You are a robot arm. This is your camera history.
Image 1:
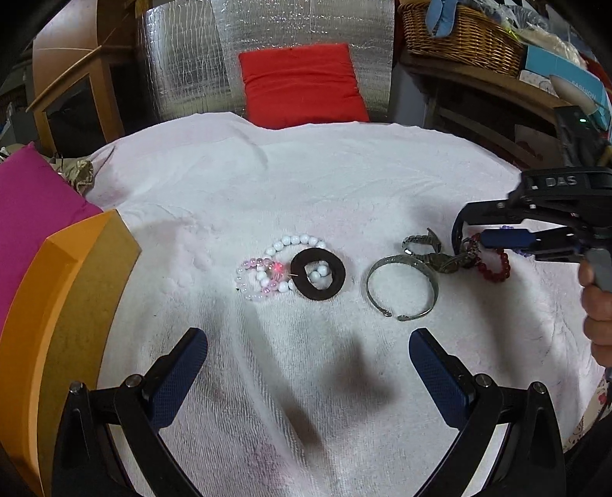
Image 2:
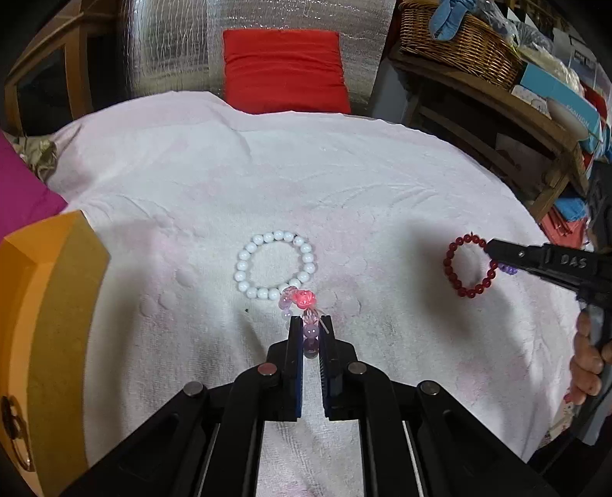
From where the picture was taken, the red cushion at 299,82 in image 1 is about 650 millimeters away.
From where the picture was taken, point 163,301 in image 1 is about 188 millimeters away.
